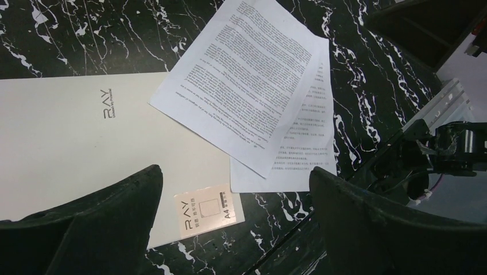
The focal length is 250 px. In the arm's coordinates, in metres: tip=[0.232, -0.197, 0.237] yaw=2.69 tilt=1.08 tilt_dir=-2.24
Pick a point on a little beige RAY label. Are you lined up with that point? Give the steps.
Little beige RAY label: at (205, 209)
Going straight down, the gripper lands at: (178, 175)
Gap right in the picture ≈ 0.038 m
Gap up in the picture ≈ -0.047 m
Picture right, in the arm's axes = (cos(yaw), sin(yaw)) = (cos(2.69), sin(2.69)) = (-0.900, 0.436)
Picture up, in the arm's axes = (-sin(yaw), cos(yaw)) = (-0.436, -0.900)
Move = gap right × picture right + gap up × picture up = 0.038 × (-0.900, 0.436) + (-0.047) × (-0.436, -0.900) = (-0.014, 0.059) m
New position = tip + move = (0.232, -0.197) + (-0.014, 0.059) = (0.218, -0.138) m
Distance to move = √((-0.014)² + 0.059²) = 0.061 m
Lined up (within 0.02 m)? 0.061 ≥ 0.02, so no
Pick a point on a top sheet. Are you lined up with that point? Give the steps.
Top sheet: at (232, 91)
Going straight down, the gripper lands at: (178, 175)
Gap right in the picture ≈ 0.079 m
Gap up in the picture ≈ 0.134 m
Picture right, in the arm's axes = (cos(yaw), sin(yaw)) = (cos(2.69), sin(2.69)) = (-0.900, 0.436)
Picture up, in the arm's axes = (-sin(yaw), cos(yaw)) = (-0.436, -0.900)
Move = gap right × picture right + gap up × picture up = 0.079 × (-0.900, 0.436) + 0.134 × (-0.436, -0.900) = (-0.130, -0.086) m
New position = tip + move = (0.232, -0.197) + (-0.130, -0.086) = (0.102, -0.283) m
Distance to move = √((-0.130)² + (-0.086)²) = 0.156 m
Lined up (within 0.02 m)? 0.156 ≥ 0.02, so no
